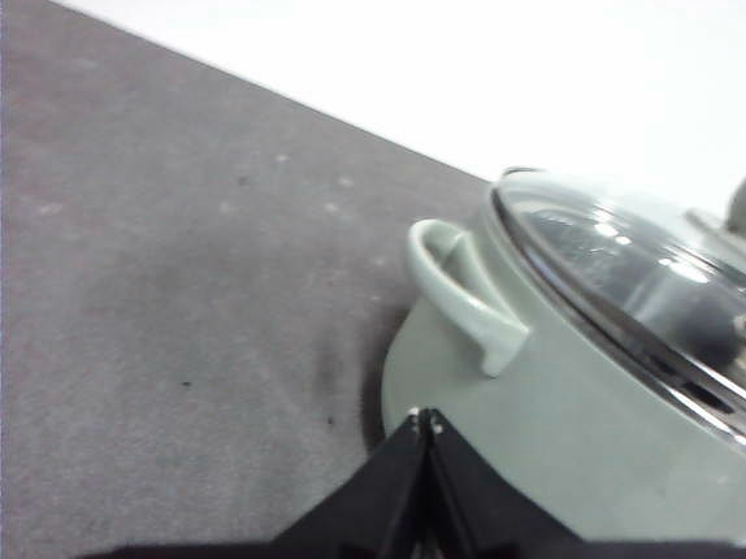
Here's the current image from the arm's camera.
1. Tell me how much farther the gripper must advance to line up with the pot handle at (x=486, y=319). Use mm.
Looks like 82 mm.
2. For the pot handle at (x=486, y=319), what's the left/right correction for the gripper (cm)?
Probably 2.2 cm right.
